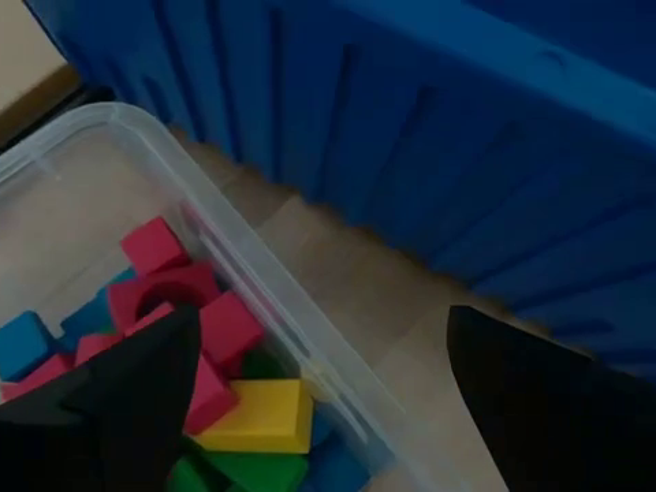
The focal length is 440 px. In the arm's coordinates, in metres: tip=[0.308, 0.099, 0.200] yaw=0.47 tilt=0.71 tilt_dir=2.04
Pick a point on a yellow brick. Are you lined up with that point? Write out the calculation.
Yellow brick: at (265, 425)
Spot straight below the gripper: (317, 354)
Error right in the picture ≈ -0.022 m
Error up in the picture ≈ -0.026 m
Picture right, in the arm's axes = (cos(yaw), sin(yaw)) = (cos(0.47), sin(0.47)) = (0.892, 0.453)
Picture up, in the arm's axes = (-sin(yaw), cos(yaw)) = (-0.453, 0.892)
Move = error right × picture right + error up × picture up = -0.022 × (0.892, 0.453) + (-0.026) × (-0.453, 0.892) = (-0.008, -0.033) m
Target = tip + move = (0.308, 0.099) + (-0.008, -0.033) = (0.300, 0.066) m
Length of the move = √((-0.008)² + (-0.033)²) = 0.034 m
Lined up (within 0.02 m)? 0.034 ≥ 0.02, so no
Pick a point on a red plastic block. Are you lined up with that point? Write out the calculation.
Red plastic block: at (153, 248)
Spot straight below the gripper: (317, 354)
Error right in the picture ≈ -0.092 m
Error up in the picture ≈ 0.073 m
Picture right, in the arm's axes = (cos(yaw), sin(yaw)) = (cos(0.47), sin(0.47)) = (0.892, 0.453)
Picture up, in the arm's axes = (-sin(yaw), cos(yaw)) = (-0.453, 0.892)
Move = error right × picture right + error up × picture up = -0.092 × (0.892, 0.453) + 0.073 × (-0.453, 0.892) = (-0.115, 0.023) m
Target = tip + move = (0.308, 0.099) + (-0.115, 0.023) = (0.193, 0.122) m
Length of the move = √((-0.115)² + 0.023²) = 0.117 m
Lined up (within 0.02 m)? 0.117 ≥ 0.02, so no
